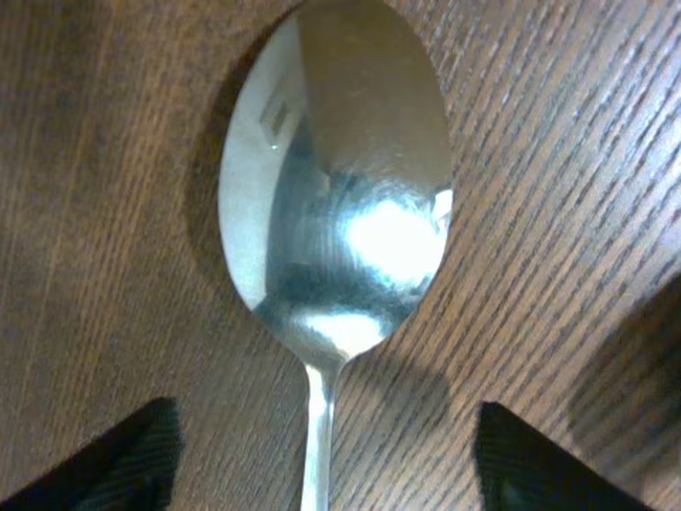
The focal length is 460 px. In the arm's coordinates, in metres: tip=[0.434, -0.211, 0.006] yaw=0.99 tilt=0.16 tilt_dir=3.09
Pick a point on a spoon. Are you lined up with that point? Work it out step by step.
Spoon: at (336, 175)
Spot straight below the gripper: (325, 392)
Offset right in the image ~ 0.002 m
Offset up in the image ~ 0.049 m
Image right, in the arm's axes = (cos(yaw), sin(yaw)) = (cos(0.99), sin(0.99)) = (0.549, 0.836)
Image up, in the arm's axes = (-sin(yaw), cos(yaw)) = (-0.836, 0.549)
Move = offset right * image right + offset up * image up = 0.002 * (0.549, 0.836) + 0.049 * (-0.836, 0.549) = (-0.040, 0.029) m
New position = tip + move = (0.434, -0.211) + (-0.040, 0.029) = (0.394, -0.182) m
Distance to move = sqrt((-0.040)**2 + 0.029**2) = 0.049 m
Lined up (within 0.02 m)? 0.049 >= 0.02, so no
